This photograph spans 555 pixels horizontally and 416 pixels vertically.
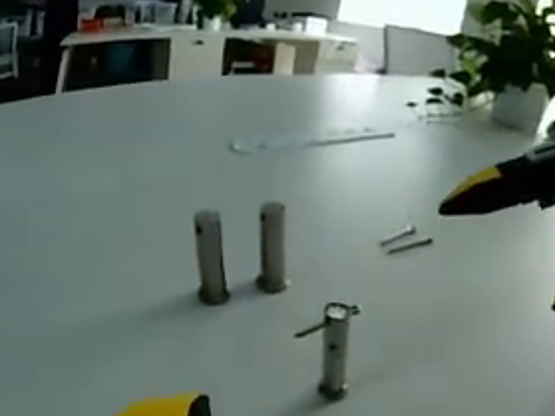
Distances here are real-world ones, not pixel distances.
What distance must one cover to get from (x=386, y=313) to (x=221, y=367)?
127 mm

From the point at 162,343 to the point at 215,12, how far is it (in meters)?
3.354

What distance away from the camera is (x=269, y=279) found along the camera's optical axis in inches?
12.37

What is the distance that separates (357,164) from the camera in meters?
0.570

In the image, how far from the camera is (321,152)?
24.00 inches

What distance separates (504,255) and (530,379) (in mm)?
169

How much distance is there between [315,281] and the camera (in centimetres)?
33.0

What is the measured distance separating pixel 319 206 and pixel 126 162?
277 millimetres

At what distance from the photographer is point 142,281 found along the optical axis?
323mm

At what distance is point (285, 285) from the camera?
0.320 m

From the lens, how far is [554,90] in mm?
737

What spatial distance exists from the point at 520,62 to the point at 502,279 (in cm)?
70.8

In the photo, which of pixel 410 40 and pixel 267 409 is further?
pixel 410 40

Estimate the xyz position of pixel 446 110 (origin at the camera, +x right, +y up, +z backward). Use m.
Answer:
(0.412, 0.249, -0.974)

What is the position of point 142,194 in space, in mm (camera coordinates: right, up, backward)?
(-156, 15, -462)

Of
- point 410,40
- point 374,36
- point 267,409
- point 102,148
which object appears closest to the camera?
point 267,409

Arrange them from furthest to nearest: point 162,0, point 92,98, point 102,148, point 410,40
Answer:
point 162,0, point 410,40, point 92,98, point 102,148

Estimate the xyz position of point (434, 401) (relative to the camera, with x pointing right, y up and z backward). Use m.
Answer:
(0.085, -0.115, -0.218)

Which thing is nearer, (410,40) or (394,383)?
(394,383)

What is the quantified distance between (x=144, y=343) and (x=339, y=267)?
6.74 inches

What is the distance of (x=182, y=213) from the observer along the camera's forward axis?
1.389 ft

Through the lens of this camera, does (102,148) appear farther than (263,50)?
No

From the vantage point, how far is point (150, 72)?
3143 mm
